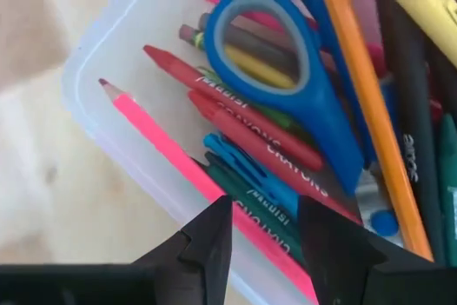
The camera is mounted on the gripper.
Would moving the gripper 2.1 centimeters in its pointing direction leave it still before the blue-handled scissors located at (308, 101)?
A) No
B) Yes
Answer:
A
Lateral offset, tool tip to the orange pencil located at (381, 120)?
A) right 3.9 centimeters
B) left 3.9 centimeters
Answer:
A
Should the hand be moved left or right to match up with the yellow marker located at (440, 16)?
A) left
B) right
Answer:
B
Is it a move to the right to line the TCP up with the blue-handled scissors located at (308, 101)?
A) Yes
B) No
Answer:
A
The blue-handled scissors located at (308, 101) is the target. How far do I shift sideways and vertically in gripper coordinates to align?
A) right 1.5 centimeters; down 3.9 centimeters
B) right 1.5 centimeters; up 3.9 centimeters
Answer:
B
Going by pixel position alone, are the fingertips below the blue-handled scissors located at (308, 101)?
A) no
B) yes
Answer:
B
